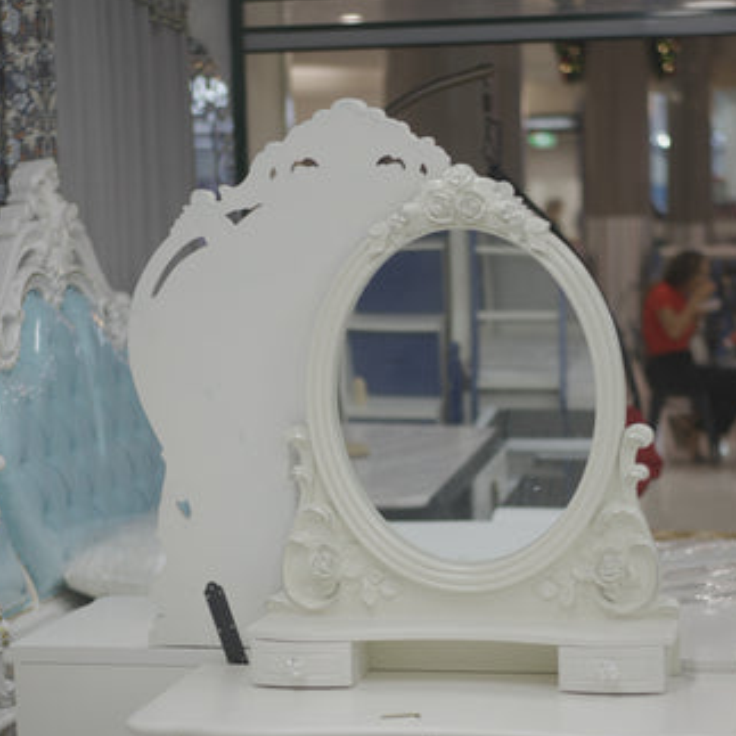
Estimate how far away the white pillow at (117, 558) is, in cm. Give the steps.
Edge pixels: (66, 567), (158, 567)
Actual span ~ 22.0 cm
Span in pixels = 158 - 66 = 92 px
Focal length ~ 1800 px
Depth = focal length * actual span / span in pixels = 1800 * 22.0 / 92 = 430.4 cm
